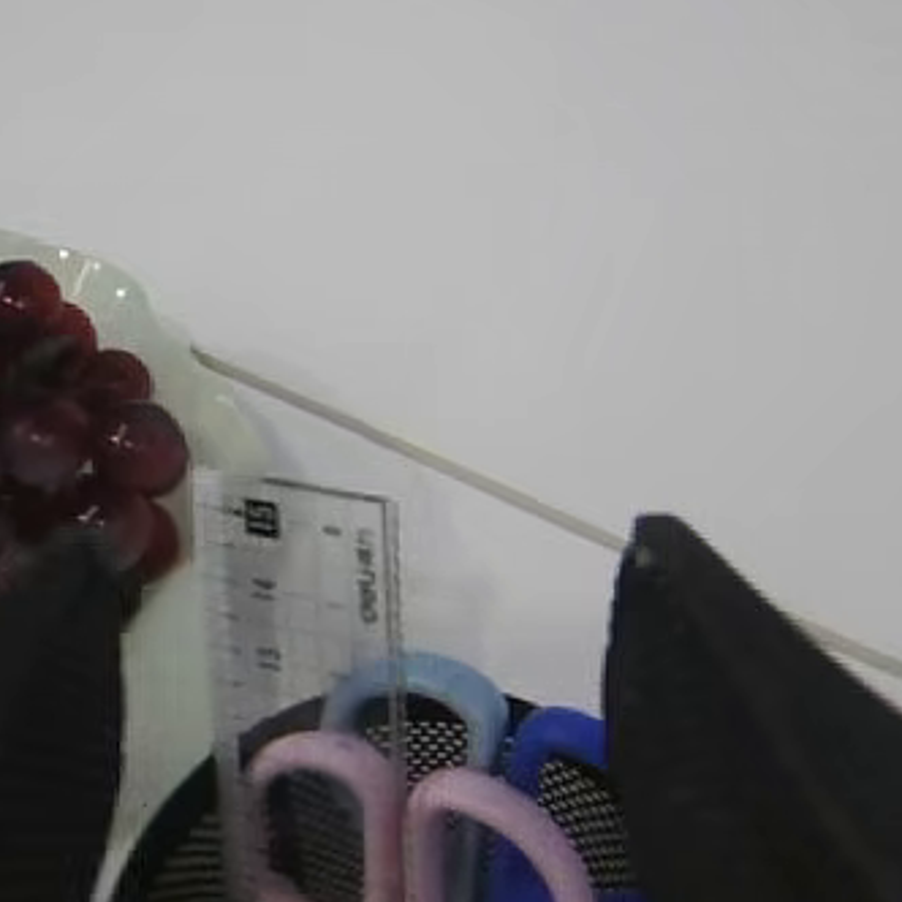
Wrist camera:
Aligning the TCP with the pen holder @ [188, 884] requires a shift to the left.
The forward offset of the pen holder @ [188, 884] from the gripper's fingertips along the tool axis is 3.3 cm.
Measured in the wrist cam image, the pen holder @ [188, 884]'s vertical distance from the end effector's aim line is 7.7 cm down.
